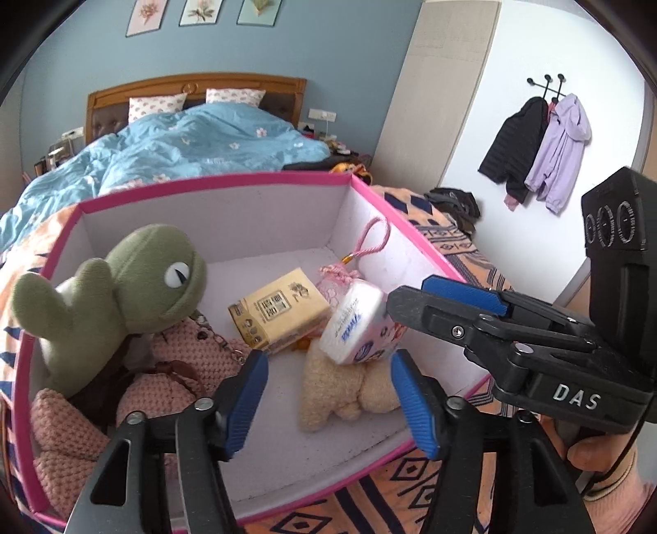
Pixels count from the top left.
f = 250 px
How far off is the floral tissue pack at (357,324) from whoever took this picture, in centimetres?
Roughly 14.7 centimetres.
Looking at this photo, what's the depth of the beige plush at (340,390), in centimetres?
Roughly 16.7 centimetres.
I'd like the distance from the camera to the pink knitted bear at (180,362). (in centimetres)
Roughly 12.7 centimetres.
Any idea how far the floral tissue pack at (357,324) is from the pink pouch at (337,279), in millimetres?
Roughly 109 millimetres.
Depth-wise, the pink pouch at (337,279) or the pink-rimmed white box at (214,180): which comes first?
The pink-rimmed white box.
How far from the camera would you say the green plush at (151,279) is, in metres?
Roughly 0.105 metres.
